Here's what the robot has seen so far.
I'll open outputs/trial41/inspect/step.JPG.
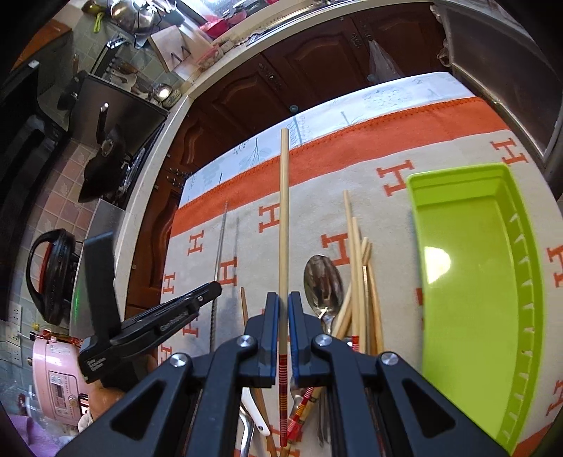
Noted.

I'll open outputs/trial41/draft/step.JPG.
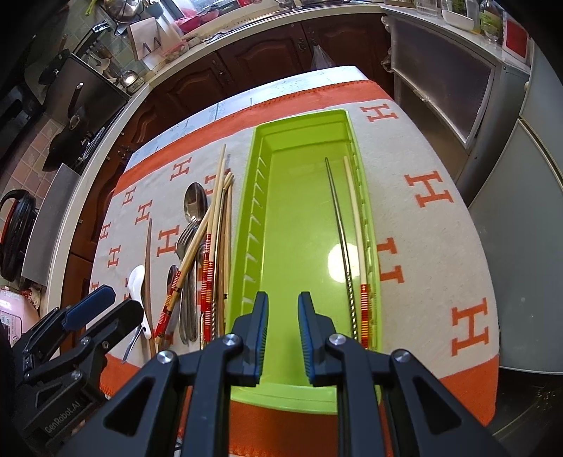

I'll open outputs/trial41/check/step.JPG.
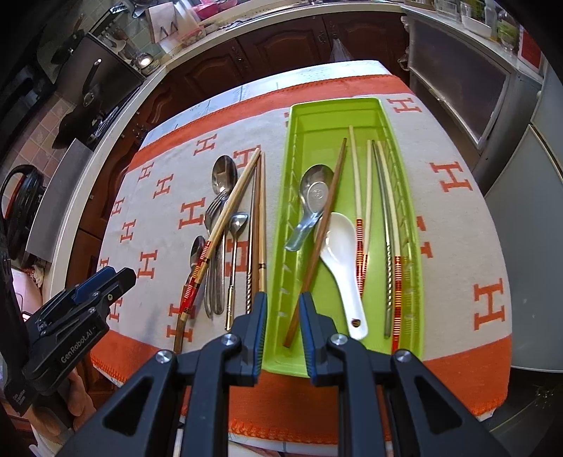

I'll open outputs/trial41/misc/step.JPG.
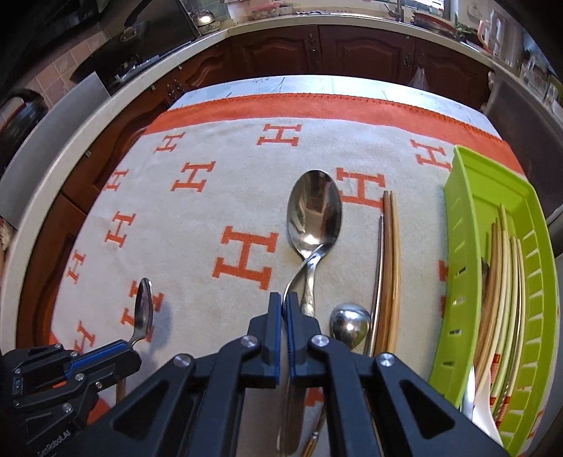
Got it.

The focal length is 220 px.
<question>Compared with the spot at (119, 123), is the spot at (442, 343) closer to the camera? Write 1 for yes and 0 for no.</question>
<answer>1</answer>
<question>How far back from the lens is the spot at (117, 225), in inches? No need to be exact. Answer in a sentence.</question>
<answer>It's about 8 inches away.</answer>
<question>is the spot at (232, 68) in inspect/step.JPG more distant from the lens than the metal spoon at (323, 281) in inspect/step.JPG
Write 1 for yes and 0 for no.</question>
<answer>1</answer>
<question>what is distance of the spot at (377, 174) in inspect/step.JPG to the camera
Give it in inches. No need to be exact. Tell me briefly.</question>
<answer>Close to 9 inches.</answer>
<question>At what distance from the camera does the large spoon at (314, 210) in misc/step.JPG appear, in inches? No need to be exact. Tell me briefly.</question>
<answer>Close to 6 inches.</answer>
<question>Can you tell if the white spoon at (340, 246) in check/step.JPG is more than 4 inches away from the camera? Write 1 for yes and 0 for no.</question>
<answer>1</answer>
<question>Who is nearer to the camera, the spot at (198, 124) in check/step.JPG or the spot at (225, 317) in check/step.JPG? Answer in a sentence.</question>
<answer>The spot at (225, 317) in check/step.JPG sits closer.</answer>
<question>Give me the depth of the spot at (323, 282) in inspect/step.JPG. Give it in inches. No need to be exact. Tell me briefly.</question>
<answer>8 inches.</answer>
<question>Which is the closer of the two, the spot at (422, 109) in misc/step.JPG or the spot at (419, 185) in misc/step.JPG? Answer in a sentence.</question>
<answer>The spot at (419, 185) in misc/step.JPG is closest.</answer>
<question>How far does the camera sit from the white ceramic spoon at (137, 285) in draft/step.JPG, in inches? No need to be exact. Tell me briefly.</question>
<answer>About 10 inches from the camera.</answer>
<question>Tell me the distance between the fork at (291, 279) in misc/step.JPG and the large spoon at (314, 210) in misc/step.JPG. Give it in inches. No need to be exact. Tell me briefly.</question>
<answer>Straight line: 2 inches.</answer>
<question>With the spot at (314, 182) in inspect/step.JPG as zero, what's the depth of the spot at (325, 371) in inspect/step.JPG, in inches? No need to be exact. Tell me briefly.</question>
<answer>Roughly -8 inches.</answer>
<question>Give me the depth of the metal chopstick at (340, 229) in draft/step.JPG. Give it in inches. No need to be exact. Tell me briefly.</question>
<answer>Looks like 8 inches.</answer>
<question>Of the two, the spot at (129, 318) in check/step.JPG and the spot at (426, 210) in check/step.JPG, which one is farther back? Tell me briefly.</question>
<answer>Probably the spot at (129, 318) in check/step.JPG.</answer>
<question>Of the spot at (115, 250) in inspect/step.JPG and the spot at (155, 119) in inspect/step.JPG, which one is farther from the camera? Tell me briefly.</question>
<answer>Farther: the spot at (155, 119) in inspect/step.JPG</answer>
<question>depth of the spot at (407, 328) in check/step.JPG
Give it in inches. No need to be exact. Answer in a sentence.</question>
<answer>I'd say 6 inches.</answer>
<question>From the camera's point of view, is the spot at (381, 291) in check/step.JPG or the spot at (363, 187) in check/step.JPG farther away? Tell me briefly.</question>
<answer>The spot at (363, 187) in check/step.JPG, I'd say.</answer>
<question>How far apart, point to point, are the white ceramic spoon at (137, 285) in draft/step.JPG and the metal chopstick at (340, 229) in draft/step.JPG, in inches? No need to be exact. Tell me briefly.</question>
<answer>11 inches or so.</answer>
